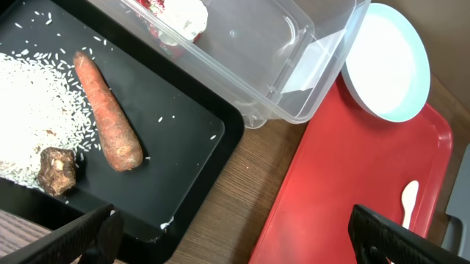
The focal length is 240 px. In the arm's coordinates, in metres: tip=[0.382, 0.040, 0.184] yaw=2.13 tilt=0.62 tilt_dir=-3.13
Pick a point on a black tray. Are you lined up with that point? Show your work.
Black tray: at (158, 191)
Spot straight below the gripper: (176, 170)
Offset right in the image ≈ -0.019 m
Offset up in the image ≈ -0.022 m
Image right, in the arm's axes = (cos(yaw), sin(yaw)) = (cos(2.13), sin(2.13)) = (-0.531, 0.848)
Image up, in the arm's axes = (-sin(yaw), cos(yaw)) = (-0.848, -0.531)
Move = offset right * image right + offset up * image up = -0.019 * (-0.531, 0.848) + (-0.022) * (-0.848, -0.531) = (0.029, -0.004) m
New position = tip + move = (0.382, 0.040) + (0.029, -0.004) = (0.411, 0.036) m
Length of the move = sqrt(0.029^2 + (-0.004)^2) = 0.029 m
Lined up (within 0.02 m)? 0.029 >= 0.02, so no
